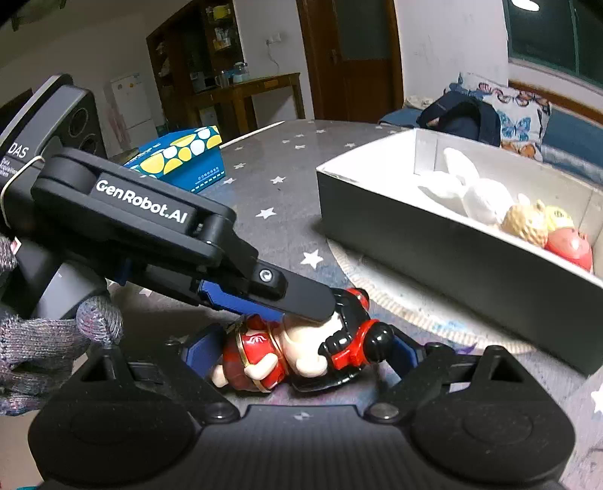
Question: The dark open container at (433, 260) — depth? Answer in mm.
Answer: 182 mm

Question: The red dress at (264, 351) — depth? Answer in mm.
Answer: 139 mm

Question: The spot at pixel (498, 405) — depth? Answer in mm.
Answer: 47 mm

